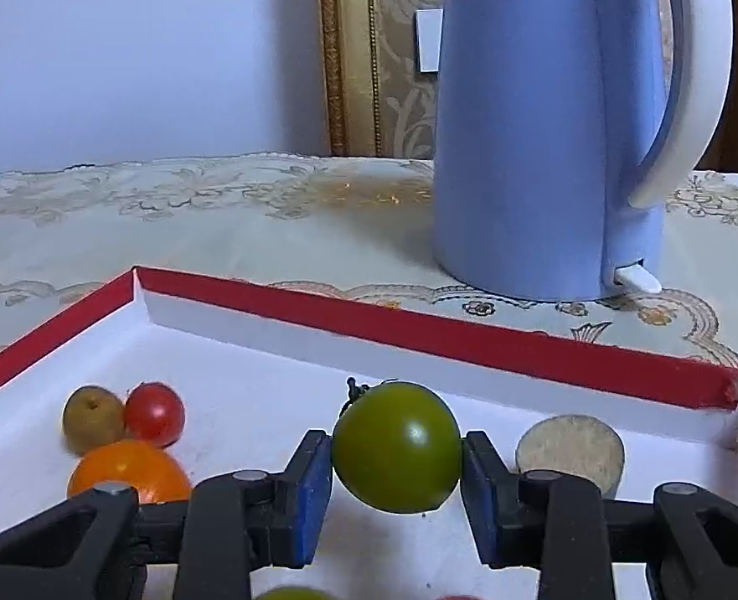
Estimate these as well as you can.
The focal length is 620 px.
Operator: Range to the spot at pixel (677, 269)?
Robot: Roughly 14.6 in.
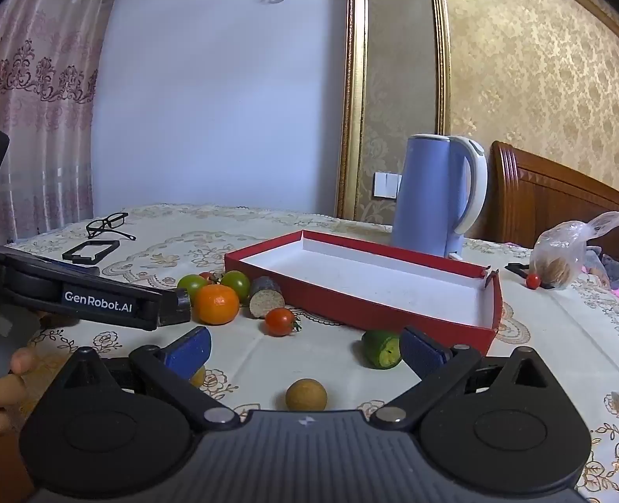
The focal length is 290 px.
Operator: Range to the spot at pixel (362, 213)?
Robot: Roughly 42.2 in.
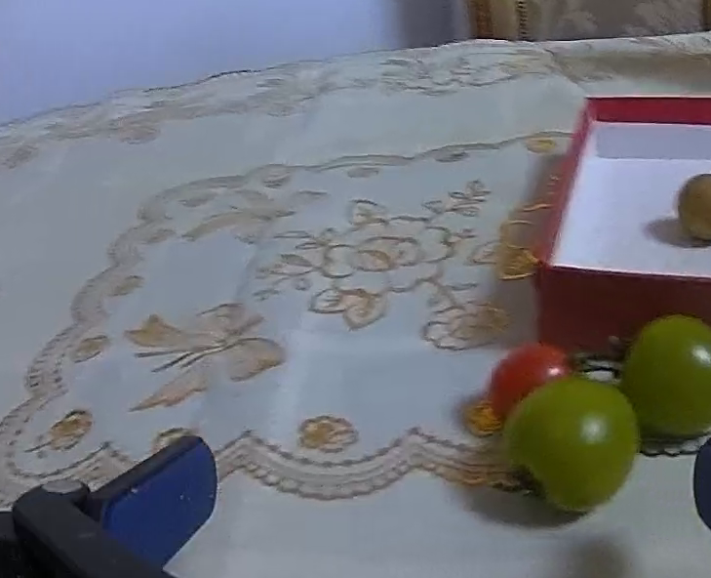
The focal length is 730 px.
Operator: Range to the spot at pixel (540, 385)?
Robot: Roughly 7.7 in.
